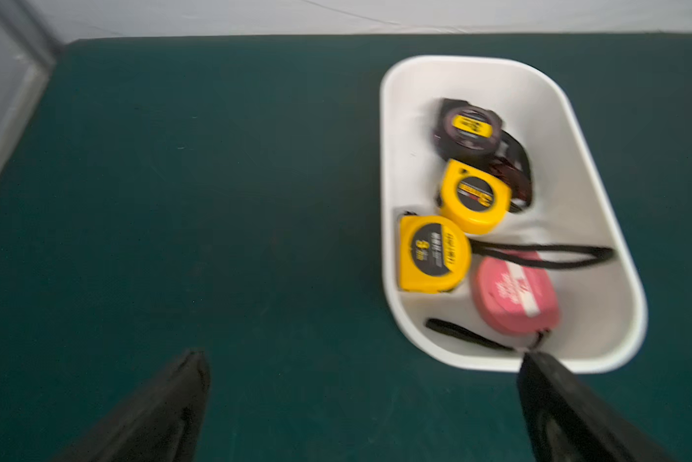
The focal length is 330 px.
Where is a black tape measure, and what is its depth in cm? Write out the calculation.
Pixel: (469, 137)
Endpoints: (439, 111), (532, 186)
Apparent size = √((532 − 439)² + (186 − 111)²) = 119 px
Actual size ≈ 10.7 cm
Depth = focal length × actual size / apparent size = 330 × 10.7 / 119 = 29.7 cm
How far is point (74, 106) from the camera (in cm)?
34.4
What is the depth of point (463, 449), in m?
0.214
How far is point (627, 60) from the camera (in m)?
0.418
